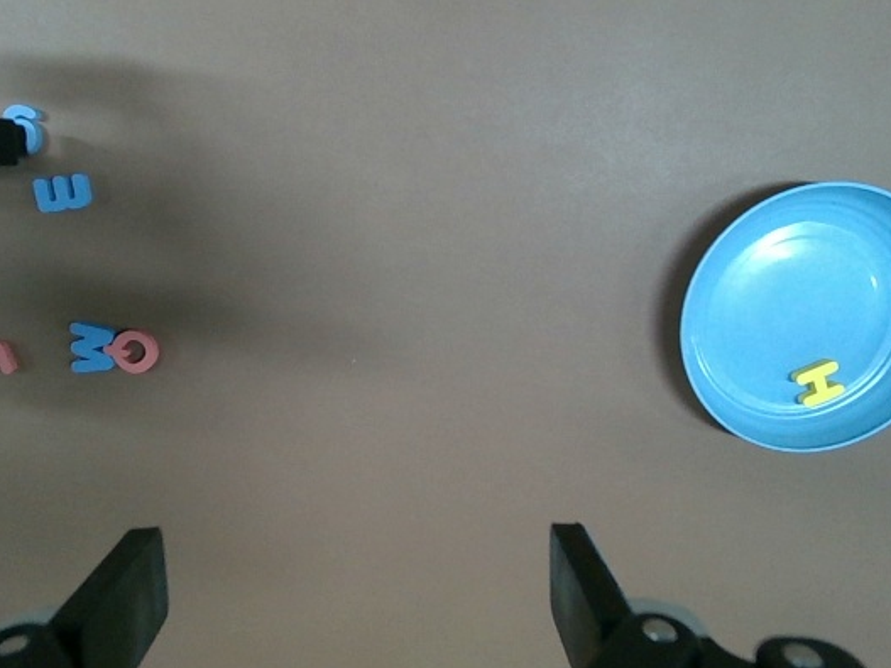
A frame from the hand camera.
Operator: Say how far the tool tip is from the blue e-like letter.
1) 30.8 inches 2) 7.8 inches 3) 3.9 inches 4) 15.5 inches
Robot: 4
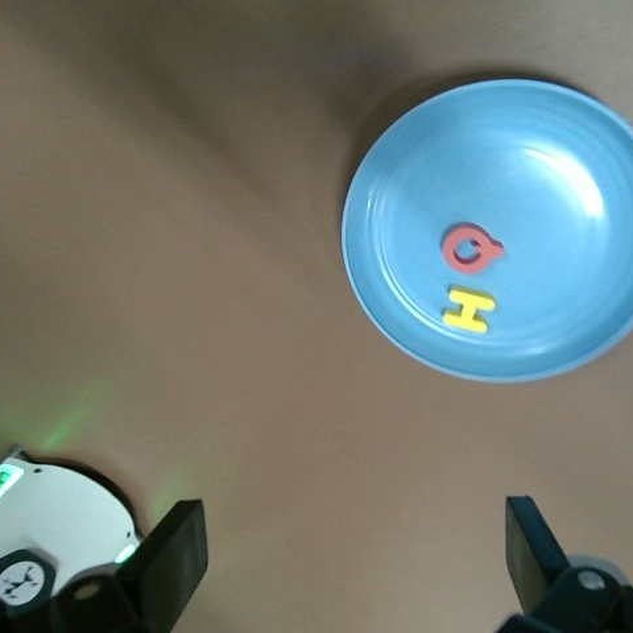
Operator: Say how far the tool tip is from the blue plate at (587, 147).
1) 4.2 inches 2) 9.2 inches
Robot: 2
